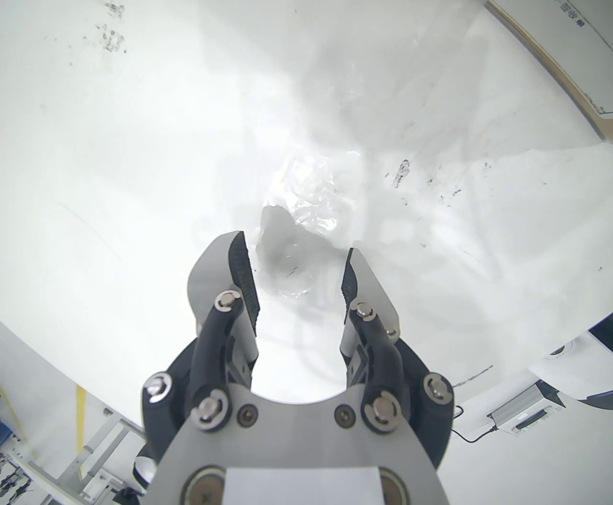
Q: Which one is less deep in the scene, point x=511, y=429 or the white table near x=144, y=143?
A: white table near x=144, y=143
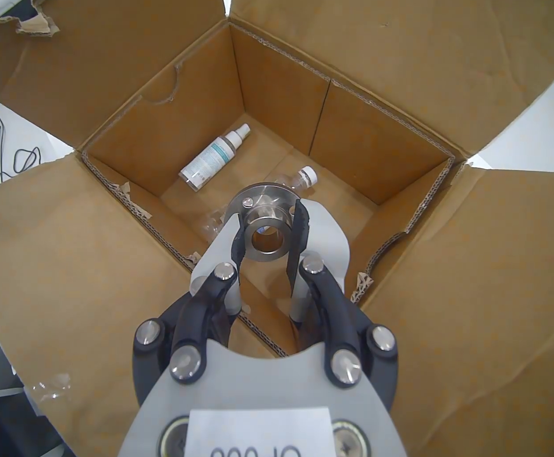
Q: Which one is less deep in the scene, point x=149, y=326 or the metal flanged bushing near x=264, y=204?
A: point x=149, y=326
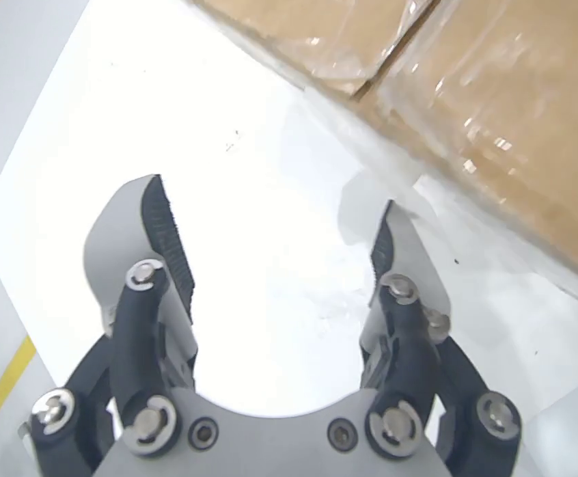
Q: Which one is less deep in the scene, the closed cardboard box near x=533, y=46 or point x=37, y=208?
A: closed cardboard box near x=533, y=46
